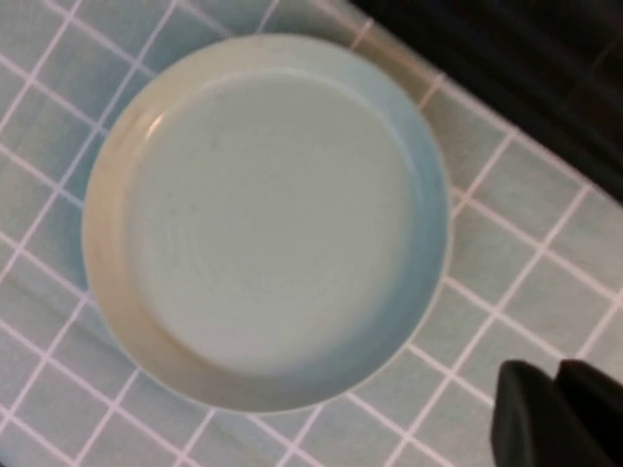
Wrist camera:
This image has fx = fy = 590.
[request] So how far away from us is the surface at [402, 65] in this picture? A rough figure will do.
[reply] 34 cm.
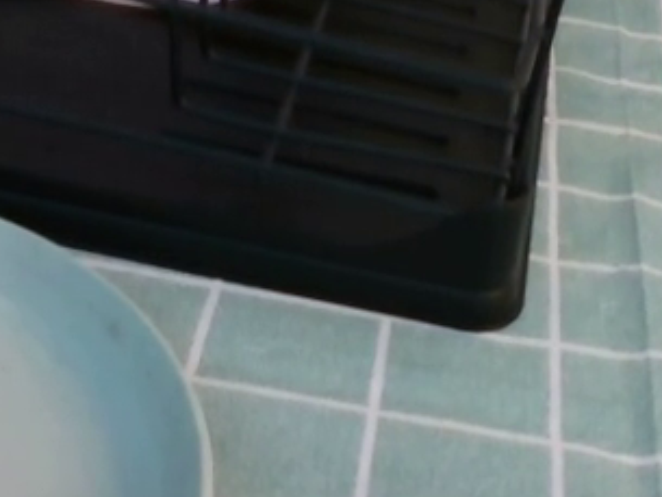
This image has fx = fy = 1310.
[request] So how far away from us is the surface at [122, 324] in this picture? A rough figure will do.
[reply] 33 cm.
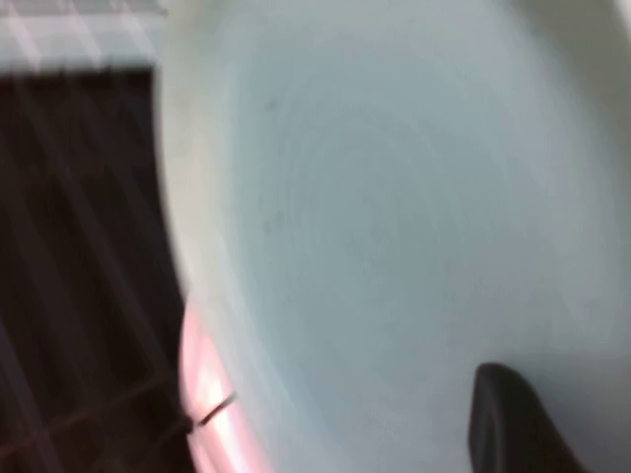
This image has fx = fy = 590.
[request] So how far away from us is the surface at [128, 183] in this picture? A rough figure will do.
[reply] 40 cm.
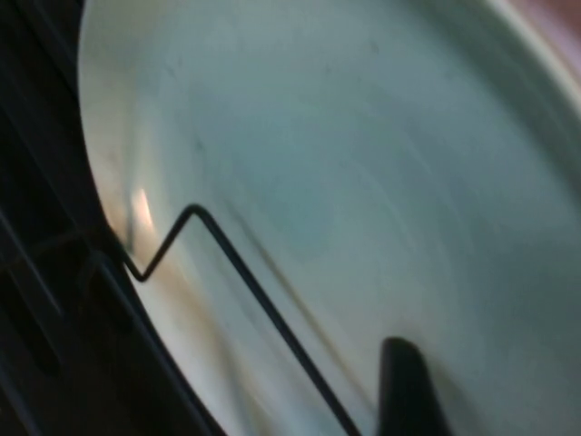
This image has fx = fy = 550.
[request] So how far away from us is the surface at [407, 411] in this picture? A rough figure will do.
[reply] 8 cm.
